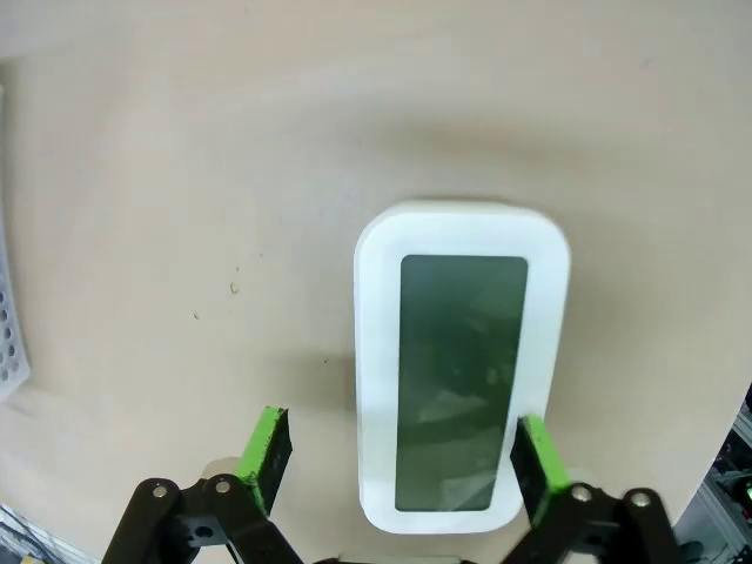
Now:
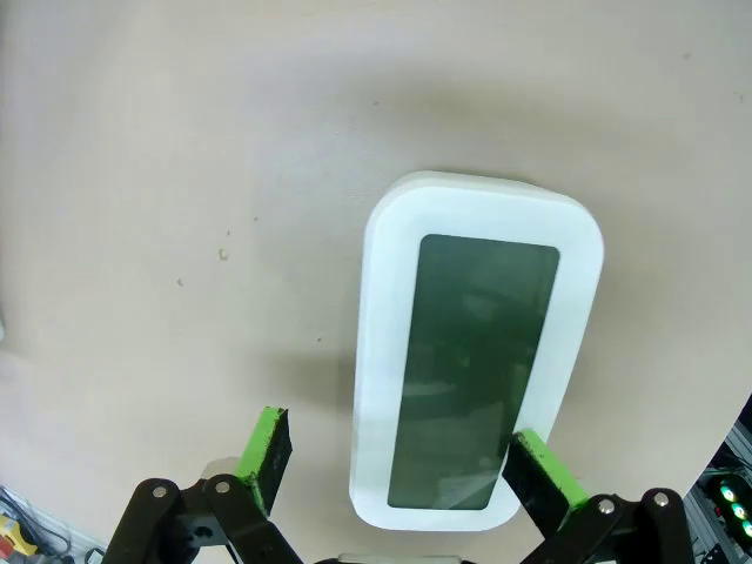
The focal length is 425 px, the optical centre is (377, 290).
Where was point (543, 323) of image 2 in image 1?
[520, 327]
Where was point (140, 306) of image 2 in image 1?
[160, 337]
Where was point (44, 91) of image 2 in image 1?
[61, 143]
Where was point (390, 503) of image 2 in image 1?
[398, 507]
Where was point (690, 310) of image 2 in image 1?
[674, 308]
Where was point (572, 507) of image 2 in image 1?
[552, 489]
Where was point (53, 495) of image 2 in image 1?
[79, 525]
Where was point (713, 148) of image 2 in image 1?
[680, 150]
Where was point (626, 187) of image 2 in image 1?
[597, 197]
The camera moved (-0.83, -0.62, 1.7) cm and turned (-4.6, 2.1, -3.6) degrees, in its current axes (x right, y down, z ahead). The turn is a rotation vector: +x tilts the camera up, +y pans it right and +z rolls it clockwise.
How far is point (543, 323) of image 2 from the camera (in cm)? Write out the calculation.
In image 1: (520, 327)
Lens distortion: too large to triangulate
Depth ≈ 12.7 cm
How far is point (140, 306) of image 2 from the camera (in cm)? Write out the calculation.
In image 1: (160, 337)
Lens distortion: too large to triangulate
Depth ≈ 18.3 cm
